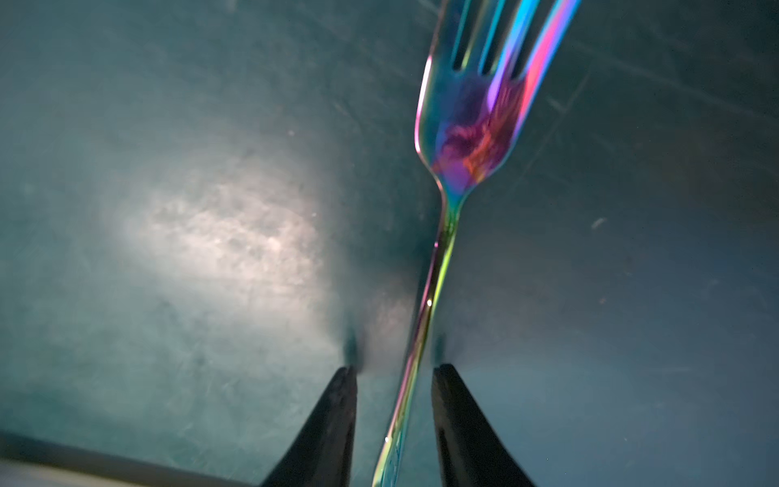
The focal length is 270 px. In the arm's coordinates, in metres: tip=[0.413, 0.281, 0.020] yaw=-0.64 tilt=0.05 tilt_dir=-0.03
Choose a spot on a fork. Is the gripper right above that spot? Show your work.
Fork: at (474, 105)
Spot straight below the gripper: (400, 374)
Offset right in the picture ≈ 0.015 m
Offset up in the picture ≈ 0.085 m
Picture right, in the arm's axes = (cos(yaw), sin(yaw)) = (cos(-0.64), sin(-0.64)) = (0.802, -0.597)
Picture up, in the arm's axes = (-sin(yaw), cos(yaw)) = (0.597, 0.802)
Move = offset right × picture right + offset up × picture up = 0.015 × (0.802, -0.597) + 0.085 × (0.597, 0.802) = (0.063, 0.059) m
Goal = tip + move = (0.413, 0.281) + (0.063, 0.059) = (0.476, 0.340) m
Length of the move = √(0.063² + 0.059²) = 0.086 m
Lined up (within 0.02 m)? 0.086 ≥ 0.02, so no
